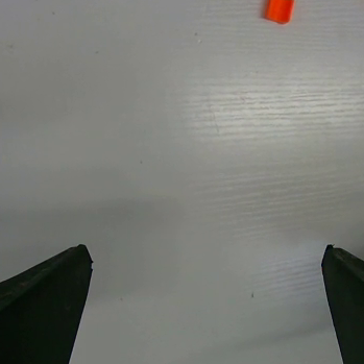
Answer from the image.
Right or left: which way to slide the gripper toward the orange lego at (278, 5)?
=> Right.
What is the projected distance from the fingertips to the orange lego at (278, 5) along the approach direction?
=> 201mm.
